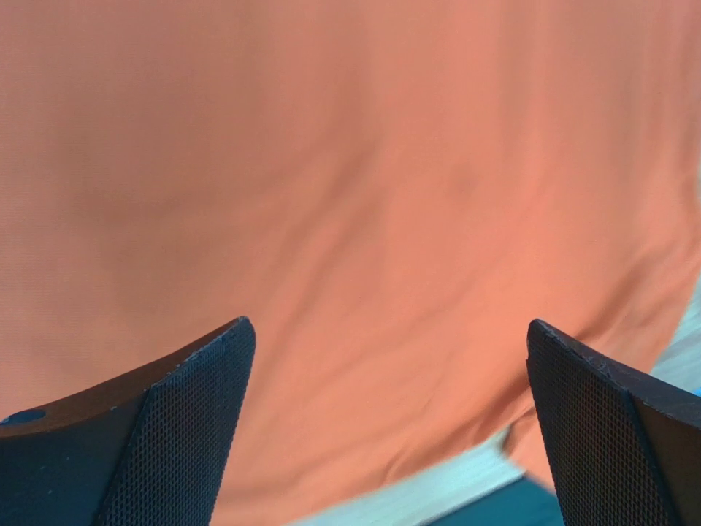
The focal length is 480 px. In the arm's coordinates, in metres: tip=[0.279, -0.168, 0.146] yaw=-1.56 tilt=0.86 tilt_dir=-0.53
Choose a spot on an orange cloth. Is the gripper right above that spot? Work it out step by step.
Orange cloth: at (389, 176)
Going straight down, the gripper lands at: (264, 265)
Offset right in the image ≈ 0.079 m
Offset up in the image ≈ 0.050 m
Image right, in the arm's axes = (cos(yaw), sin(yaw)) = (cos(-1.56), sin(-1.56)) = (0.011, -1.000)
Image up, in the arm's axes = (-sin(yaw), cos(yaw)) = (1.000, 0.011)
Move = offset right × image right + offset up × image up = 0.079 × (0.011, -1.000) + 0.050 × (1.000, 0.011) = (0.051, -0.078) m
Goal = tip + move = (0.279, -0.168) + (0.051, -0.078) = (0.330, -0.246) m
Distance to move = √(0.051² + (-0.078)²) = 0.093 m
Lined up (within 0.02 m)? 0.093 ≥ 0.02, so no
